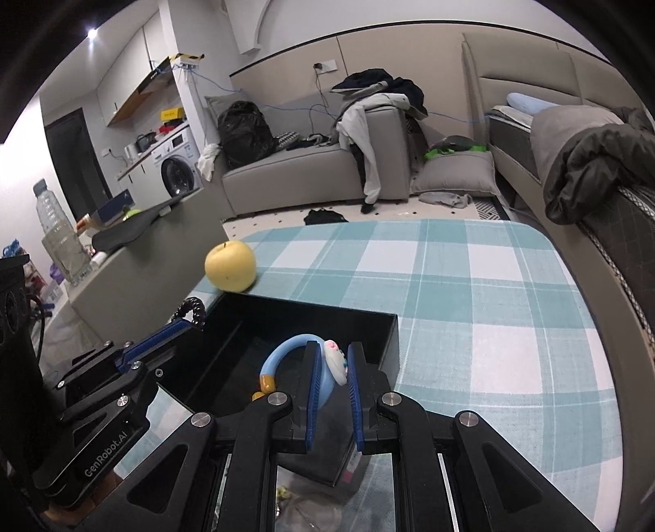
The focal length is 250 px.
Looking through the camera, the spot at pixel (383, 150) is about 1074 millimeters away.
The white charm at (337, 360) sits 124 millimeters from the camera.
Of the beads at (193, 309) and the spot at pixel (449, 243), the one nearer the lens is the beads at (193, 309).
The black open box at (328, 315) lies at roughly 197 millimeters from the camera.
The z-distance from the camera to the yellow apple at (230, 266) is 313 millimeters.
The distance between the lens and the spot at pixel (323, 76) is 1395 millimeters.
